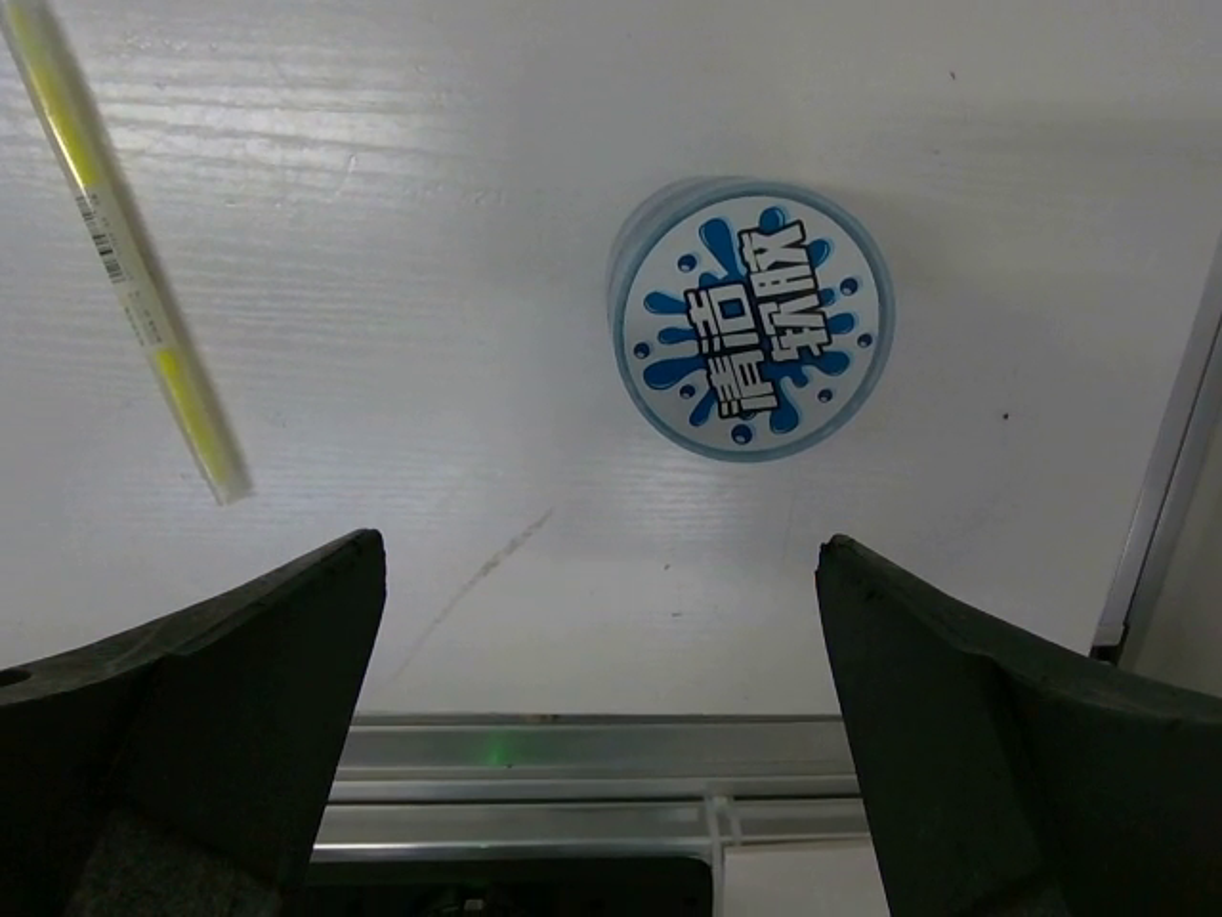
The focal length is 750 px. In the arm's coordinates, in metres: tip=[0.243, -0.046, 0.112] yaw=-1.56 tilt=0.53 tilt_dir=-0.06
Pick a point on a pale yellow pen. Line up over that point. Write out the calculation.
Pale yellow pen: pixel (62, 100)
Spot straight below the gripper: (600, 408)
Offset right in the picture ≈ -0.146 m
Offset up in the picture ≈ 0.091 m
Picture right, in the arm's axes = (cos(yaw), sin(yaw)) = (cos(-1.56), sin(-1.56)) = (0.011, -1.000)
Picture up, in the arm's axes = (-sin(yaw), cos(yaw)) = (1.000, 0.011)
Move = offset right × picture right + offset up × picture up = -0.146 × (0.011, -1.000) + 0.091 × (1.000, 0.011) = (0.089, 0.147) m
Goal = tip + move = (0.243, -0.046) + (0.089, 0.147) = (0.332, 0.101) m
Distance to move = √(0.089² + 0.147²) = 0.172 m
Lined up before moving (within 0.02 m)? 0.172 ≥ 0.02, so no
